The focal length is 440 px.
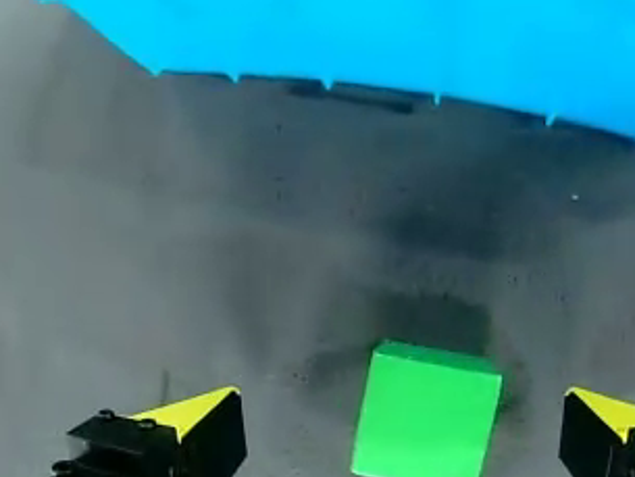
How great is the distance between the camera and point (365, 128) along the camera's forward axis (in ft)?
0.431

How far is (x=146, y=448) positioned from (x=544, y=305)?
10.6 cm

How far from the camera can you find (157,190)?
0.149 m

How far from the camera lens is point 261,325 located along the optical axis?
132 mm

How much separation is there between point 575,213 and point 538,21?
0.206 feet

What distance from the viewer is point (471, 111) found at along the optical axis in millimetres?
123

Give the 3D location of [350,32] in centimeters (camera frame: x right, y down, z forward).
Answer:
(0.6, -4.9, 9.8)

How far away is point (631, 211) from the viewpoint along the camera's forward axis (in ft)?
0.347

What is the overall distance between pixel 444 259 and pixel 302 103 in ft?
0.219

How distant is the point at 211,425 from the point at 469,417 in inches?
2.37

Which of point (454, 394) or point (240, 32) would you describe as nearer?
point (454, 394)

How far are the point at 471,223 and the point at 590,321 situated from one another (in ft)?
0.148

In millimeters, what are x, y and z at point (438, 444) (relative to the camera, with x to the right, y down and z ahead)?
(25, 46, 88)

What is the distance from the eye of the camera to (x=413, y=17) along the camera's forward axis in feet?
0.275

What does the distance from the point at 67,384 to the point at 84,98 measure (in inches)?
4.59

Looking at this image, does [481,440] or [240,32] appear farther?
[240,32]

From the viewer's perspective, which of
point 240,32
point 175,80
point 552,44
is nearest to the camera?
point 552,44

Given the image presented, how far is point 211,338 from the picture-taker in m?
0.136

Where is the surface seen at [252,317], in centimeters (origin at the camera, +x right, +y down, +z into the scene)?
(-2.0, 2.4, 13.3)

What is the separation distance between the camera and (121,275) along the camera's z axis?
5.86 inches

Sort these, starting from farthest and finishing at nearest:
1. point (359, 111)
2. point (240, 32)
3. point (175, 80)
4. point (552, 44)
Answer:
point (175, 80) → point (359, 111) → point (240, 32) → point (552, 44)

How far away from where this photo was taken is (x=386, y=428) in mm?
91

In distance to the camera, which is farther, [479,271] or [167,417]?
[479,271]
